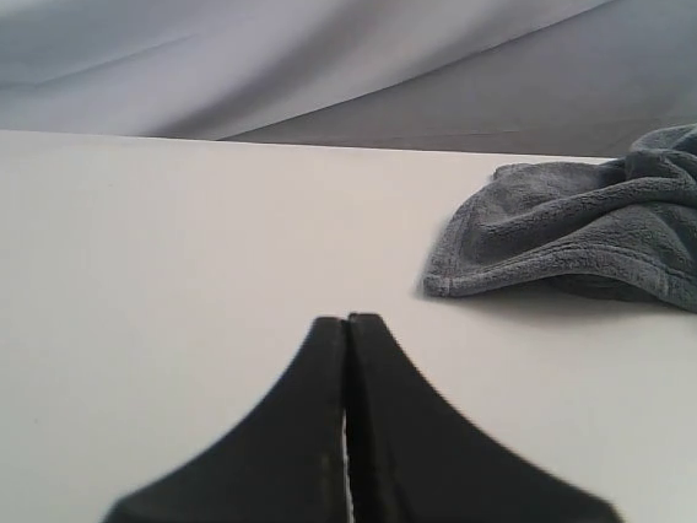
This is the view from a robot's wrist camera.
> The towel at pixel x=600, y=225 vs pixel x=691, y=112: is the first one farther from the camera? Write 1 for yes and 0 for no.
0
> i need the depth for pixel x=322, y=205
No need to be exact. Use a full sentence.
Along the camera's viewing axis, pixel x=322, y=205 is 58 centimetres out.
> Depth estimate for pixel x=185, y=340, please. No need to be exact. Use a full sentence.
The depth of pixel x=185, y=340 is 42 centimetres.
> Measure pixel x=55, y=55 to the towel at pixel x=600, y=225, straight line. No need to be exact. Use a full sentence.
Taking depth into account, pixel x=55, y=55 and the towel at pixel x=600, y=225 are 105 centimetres apart.
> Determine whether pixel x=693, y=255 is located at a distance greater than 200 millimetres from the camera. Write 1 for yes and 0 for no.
1
